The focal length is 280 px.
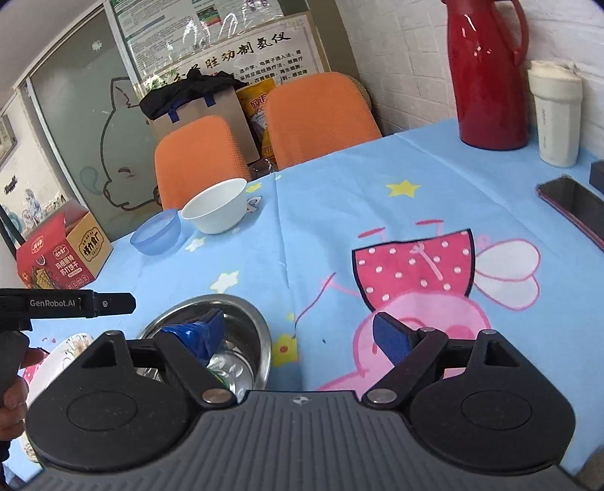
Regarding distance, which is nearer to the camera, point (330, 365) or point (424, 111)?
point (330, 365)

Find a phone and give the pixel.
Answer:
(570, 208)

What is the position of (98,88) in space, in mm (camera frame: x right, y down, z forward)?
(-1117, -859, 1065)

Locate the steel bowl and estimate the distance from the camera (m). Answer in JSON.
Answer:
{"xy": [227, 301], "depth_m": 0.210}

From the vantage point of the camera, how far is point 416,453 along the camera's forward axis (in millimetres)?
37

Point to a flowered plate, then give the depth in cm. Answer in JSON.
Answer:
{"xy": [70, 349], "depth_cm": 24.3}

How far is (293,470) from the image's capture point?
1.41 inches

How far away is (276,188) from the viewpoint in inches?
18.77

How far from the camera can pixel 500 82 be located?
291 millimetres

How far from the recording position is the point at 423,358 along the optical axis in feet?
0.23

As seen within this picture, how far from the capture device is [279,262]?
12.03 inches

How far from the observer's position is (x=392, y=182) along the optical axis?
0.37 meters

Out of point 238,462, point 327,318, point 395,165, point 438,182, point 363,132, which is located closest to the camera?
point 238,462

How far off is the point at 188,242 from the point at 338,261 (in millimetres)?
265

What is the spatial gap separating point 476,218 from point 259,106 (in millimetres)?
1148

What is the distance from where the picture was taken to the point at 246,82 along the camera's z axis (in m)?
1.17

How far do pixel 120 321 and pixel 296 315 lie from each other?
254 millimetres

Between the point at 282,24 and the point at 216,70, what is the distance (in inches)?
15.26

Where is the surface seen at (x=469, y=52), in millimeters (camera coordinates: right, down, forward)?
(254, -293, 296)

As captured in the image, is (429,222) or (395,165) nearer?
(429,222)
